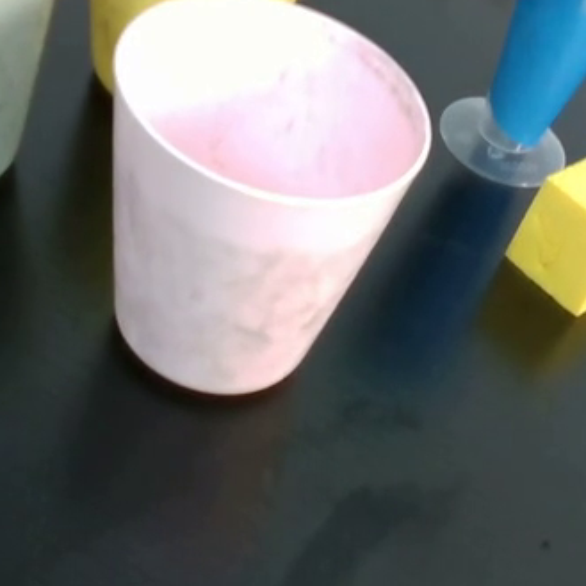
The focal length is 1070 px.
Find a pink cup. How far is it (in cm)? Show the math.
Pixel: (273, 132)
Opposite edges: (272, 0), (272, 383)
Size in the image = 383 - 0 = 383 px
Actual size ≈ 10.4 cm
Distance from the camera = focal length · actual size / size in the image = 1070 · 10.4 / 383 = 29.1 cm
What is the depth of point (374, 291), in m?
0.355
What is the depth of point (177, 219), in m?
0.250
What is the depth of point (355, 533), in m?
0.292
